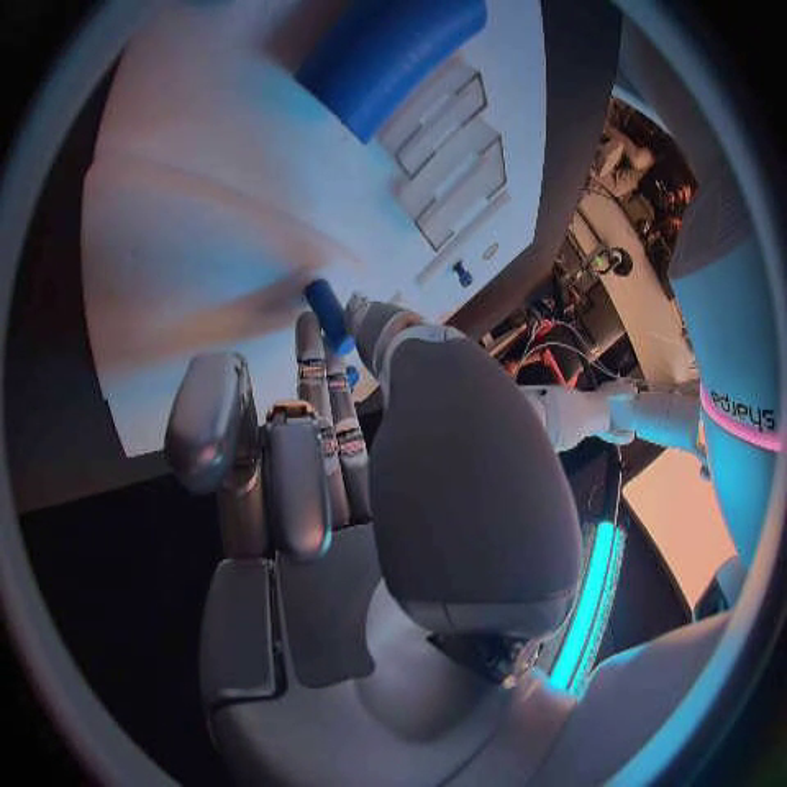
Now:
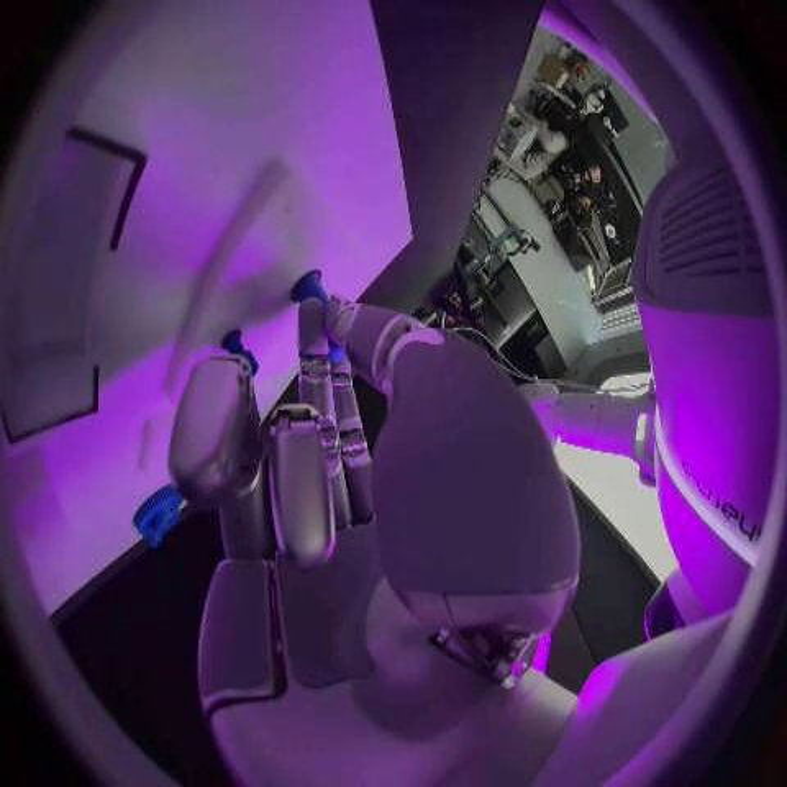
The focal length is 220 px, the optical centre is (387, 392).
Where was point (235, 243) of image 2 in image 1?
[482, 215]
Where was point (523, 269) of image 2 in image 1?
[614, 290]
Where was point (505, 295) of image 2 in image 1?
[595, 314]
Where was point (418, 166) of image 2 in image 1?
[544, 196]
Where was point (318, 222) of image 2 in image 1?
[504, 218]
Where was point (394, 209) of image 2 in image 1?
[529, 219]
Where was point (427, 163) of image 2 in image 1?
[548, 195]
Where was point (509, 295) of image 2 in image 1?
[598, 315]
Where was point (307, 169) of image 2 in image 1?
[510, 194]
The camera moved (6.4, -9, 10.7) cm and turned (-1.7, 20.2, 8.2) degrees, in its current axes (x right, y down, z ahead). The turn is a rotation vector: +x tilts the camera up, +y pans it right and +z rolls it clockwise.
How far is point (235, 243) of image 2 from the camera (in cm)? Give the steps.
Same point in image 1: (482, 215)
Lens distortion: too large to triangulate
Depth: about 6.5 cm
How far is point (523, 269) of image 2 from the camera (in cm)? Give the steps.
Same point in image 1: (614, 290)
Lens distortion: too large to triangulate
Depth: about 207.2 cm
